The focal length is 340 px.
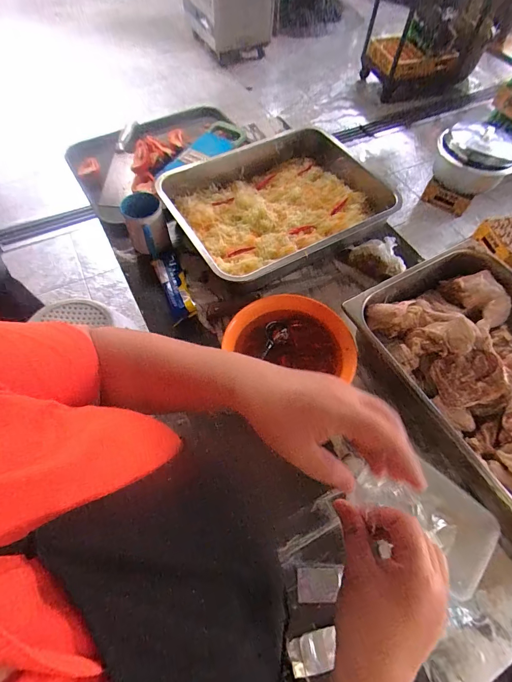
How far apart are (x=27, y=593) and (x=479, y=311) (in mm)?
716

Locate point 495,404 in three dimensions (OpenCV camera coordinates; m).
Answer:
(0.374, 0.099, 0.530)

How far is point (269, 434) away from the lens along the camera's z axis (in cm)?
25.8

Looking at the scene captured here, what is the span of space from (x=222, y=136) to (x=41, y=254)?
5.036 feet

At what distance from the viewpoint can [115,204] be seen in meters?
0.842

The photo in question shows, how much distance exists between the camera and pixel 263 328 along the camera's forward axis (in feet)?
2.049

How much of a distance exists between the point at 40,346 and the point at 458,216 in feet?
8.344

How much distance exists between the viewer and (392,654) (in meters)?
0.222

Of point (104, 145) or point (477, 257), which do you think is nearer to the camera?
point (477, 257)

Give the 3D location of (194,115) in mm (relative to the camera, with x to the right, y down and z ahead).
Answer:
(-188, -687, 1032)

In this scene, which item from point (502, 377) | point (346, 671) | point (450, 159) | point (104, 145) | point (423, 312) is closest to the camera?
point (346, 671)

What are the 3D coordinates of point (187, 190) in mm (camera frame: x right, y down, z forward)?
(-159, -352, 789)

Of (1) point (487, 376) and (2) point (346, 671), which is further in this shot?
(1) point (487, 376)

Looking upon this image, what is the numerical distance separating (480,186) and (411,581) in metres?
2.493

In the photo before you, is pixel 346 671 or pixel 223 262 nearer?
pixel 346 671

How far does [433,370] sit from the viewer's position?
0.549 meters

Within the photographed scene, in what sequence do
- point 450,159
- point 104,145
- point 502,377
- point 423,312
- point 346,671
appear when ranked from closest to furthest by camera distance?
point 346,671, point 502,377, point 423,312, point 104,145, point 450,159

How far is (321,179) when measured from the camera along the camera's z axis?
0.828 metres

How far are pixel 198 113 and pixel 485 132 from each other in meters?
1.762

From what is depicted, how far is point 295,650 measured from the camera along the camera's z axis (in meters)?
0.426

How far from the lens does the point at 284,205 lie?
2.518 feet

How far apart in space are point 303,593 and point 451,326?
453 mm

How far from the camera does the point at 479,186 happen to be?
206.8cm
